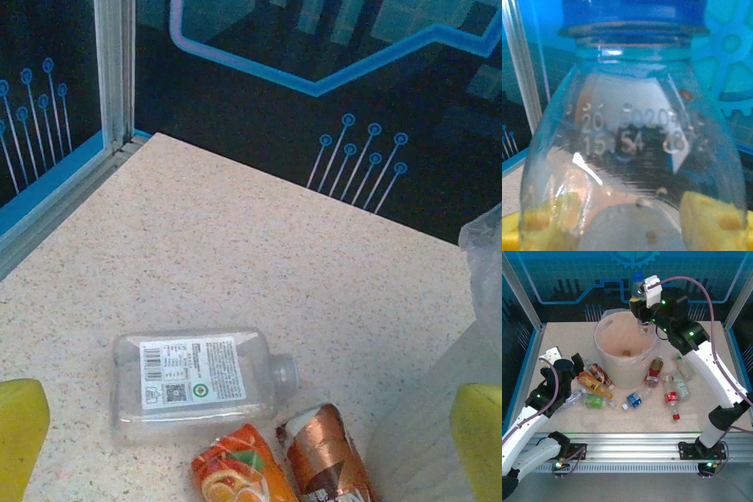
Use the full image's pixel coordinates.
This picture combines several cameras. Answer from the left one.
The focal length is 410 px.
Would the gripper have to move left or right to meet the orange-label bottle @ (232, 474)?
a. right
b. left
b. left
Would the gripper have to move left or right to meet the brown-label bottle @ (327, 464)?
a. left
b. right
b. right
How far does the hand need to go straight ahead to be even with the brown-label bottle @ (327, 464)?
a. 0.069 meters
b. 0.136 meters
b. 0.136 meters
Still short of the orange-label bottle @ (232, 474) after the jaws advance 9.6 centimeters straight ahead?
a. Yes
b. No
a. Yes
